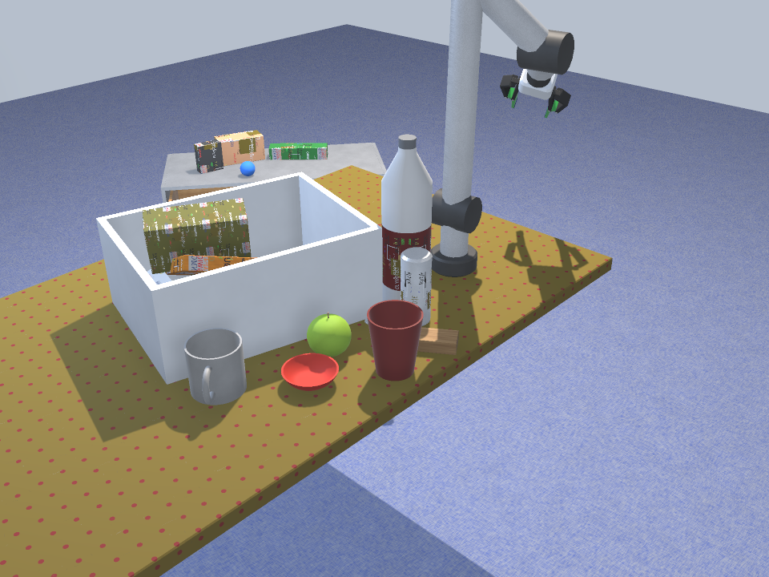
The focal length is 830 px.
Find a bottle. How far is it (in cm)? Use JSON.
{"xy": [404, 211], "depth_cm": 139.5}
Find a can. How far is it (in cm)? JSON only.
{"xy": [416, 279], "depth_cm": 139.1}
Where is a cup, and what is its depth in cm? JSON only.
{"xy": [395, 342], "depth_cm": 125.8}
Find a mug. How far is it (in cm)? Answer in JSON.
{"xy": [218, 372], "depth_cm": 122.7}
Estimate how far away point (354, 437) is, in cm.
121.2
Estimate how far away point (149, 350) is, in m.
1.35
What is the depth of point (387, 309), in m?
1.32
